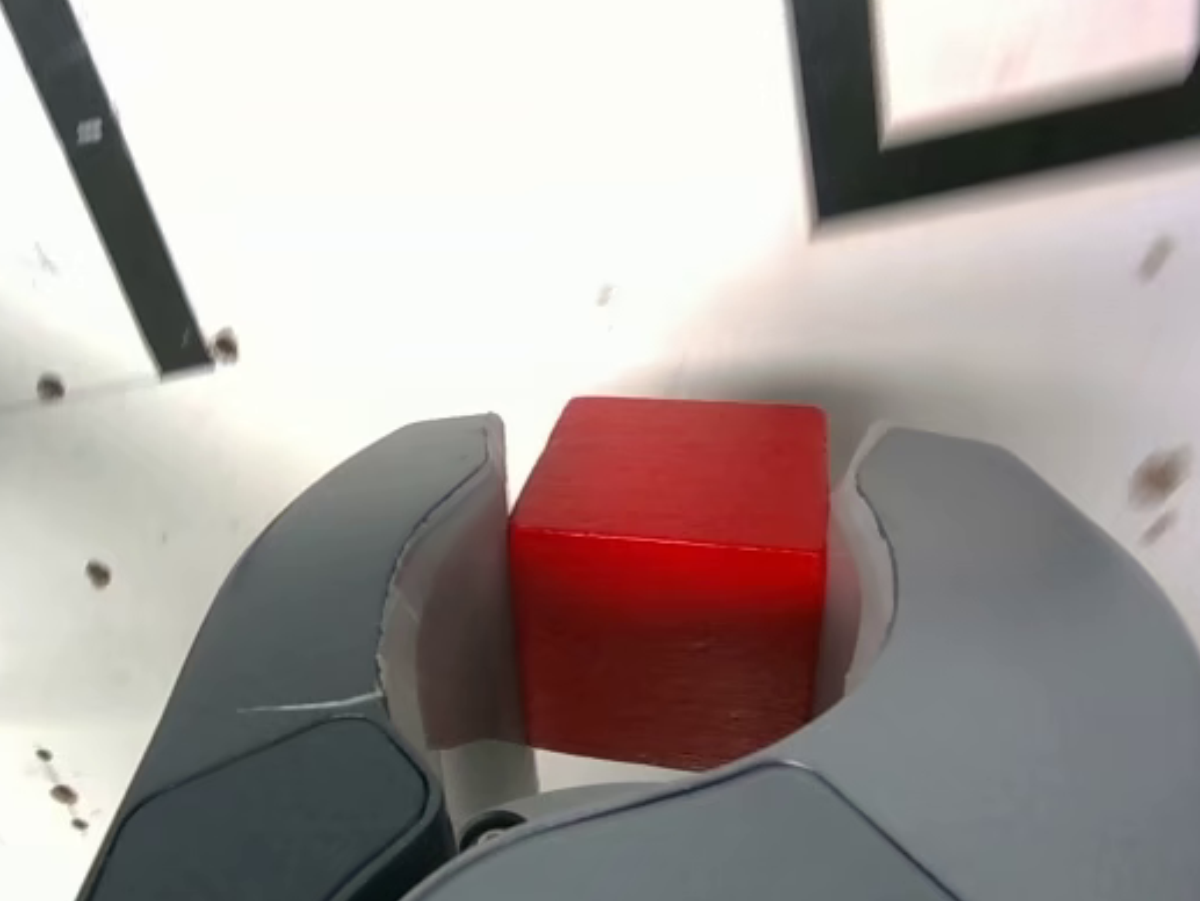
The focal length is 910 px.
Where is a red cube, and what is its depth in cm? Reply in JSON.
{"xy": [669, 581], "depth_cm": 11.3}
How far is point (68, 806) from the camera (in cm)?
37.2
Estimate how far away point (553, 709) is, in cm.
13.0
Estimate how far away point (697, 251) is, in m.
0.224
